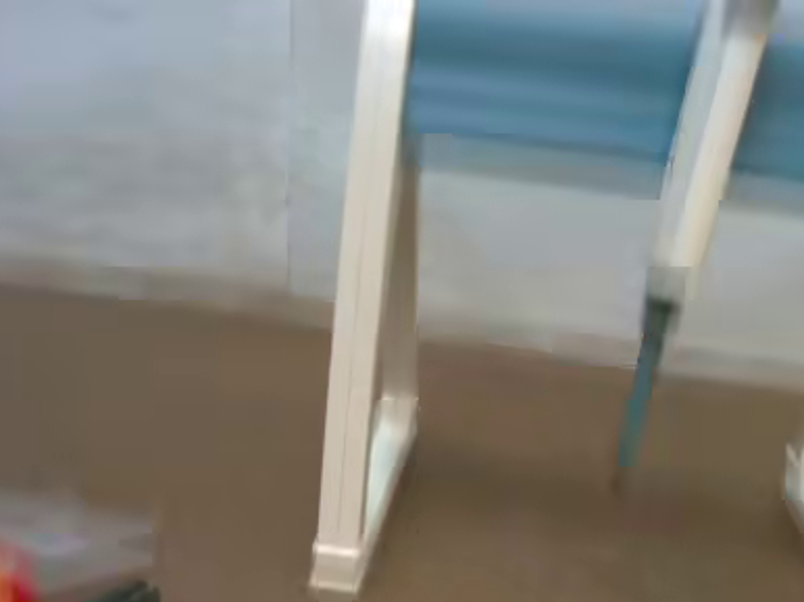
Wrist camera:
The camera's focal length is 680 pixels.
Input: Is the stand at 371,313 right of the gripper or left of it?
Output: In this image, the stand at 371,313 sits on the gripper's left.
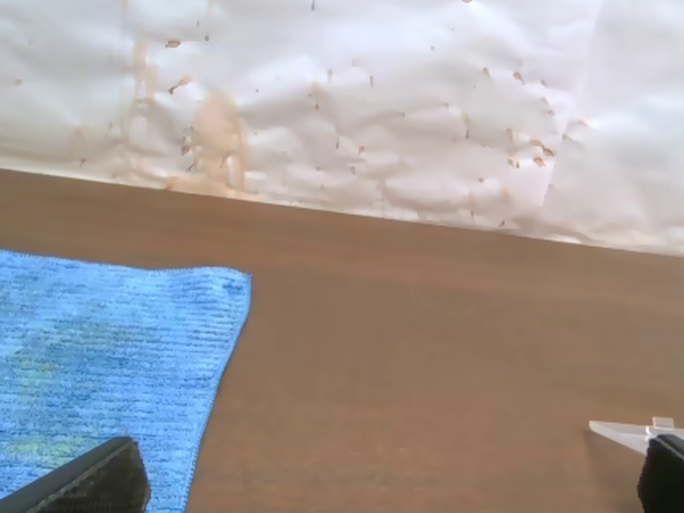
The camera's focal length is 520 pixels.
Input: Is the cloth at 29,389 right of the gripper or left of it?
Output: In this image, the cloth at 29,389 sits on the gripper's left.
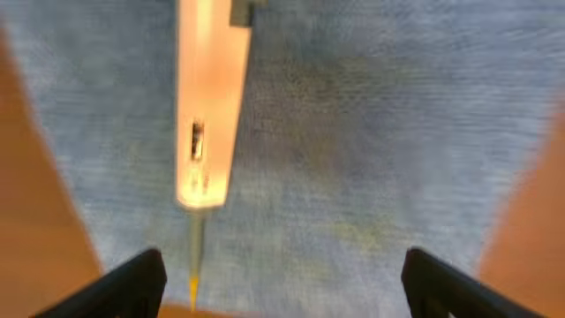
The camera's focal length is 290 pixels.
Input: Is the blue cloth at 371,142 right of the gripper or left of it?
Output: In this image, the blue cloth at 371,142 sits on the gripper's right.
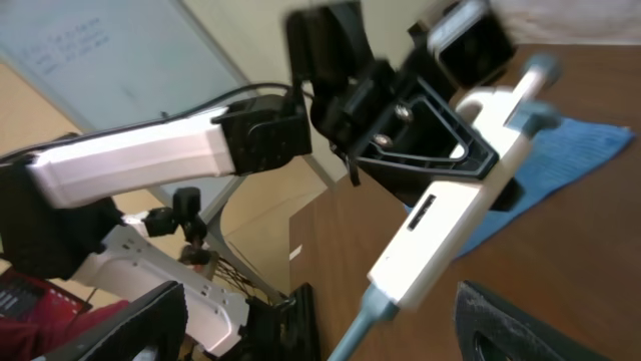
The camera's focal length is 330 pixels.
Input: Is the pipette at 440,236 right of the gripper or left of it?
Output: In this image, the pipette at 440,236 sits on the gripper's right.
